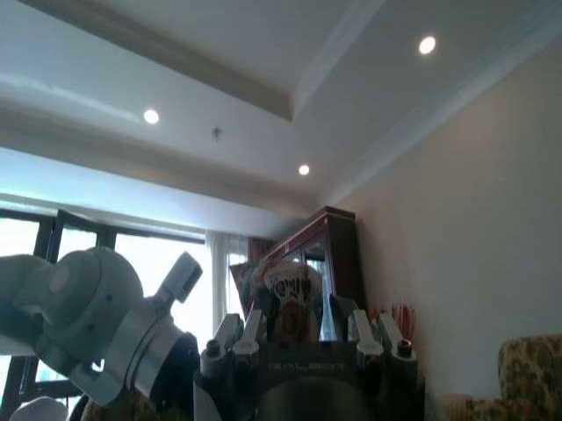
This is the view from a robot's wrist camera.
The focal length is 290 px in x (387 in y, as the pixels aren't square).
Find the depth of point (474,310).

I'd say 2.02m.

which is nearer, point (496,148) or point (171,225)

Point (496,148), I think.

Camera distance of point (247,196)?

I'd say 3.33m.

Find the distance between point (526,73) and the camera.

I'd say 1.92m.

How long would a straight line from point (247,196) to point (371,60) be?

It's about 1.77m.

